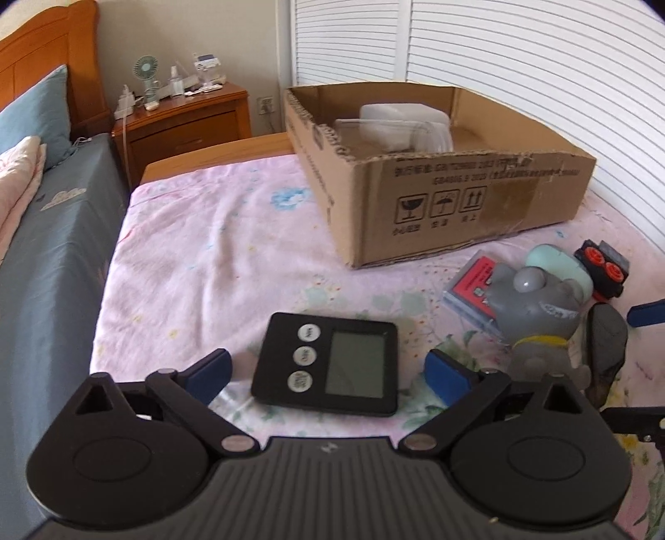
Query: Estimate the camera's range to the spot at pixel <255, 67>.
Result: 45.3 in.
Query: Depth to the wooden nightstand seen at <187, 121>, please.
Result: 32.9 in.
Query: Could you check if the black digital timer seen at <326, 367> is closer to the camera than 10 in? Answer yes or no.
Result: Yes.
